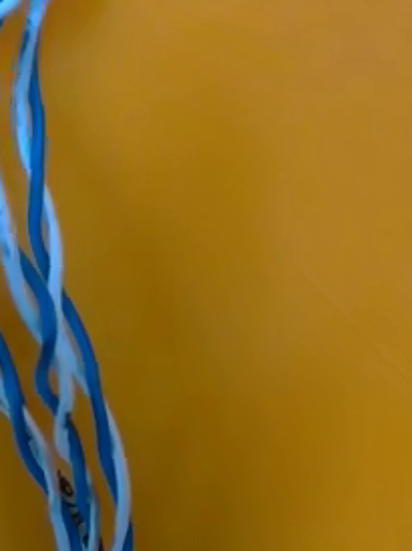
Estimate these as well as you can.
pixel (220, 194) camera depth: 8 centimeters
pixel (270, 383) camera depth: 8 centimeters
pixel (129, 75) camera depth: 7 centimeters
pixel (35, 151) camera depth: 7 centimeters
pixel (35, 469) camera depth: 8 centimeters
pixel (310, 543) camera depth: 8 centimeters
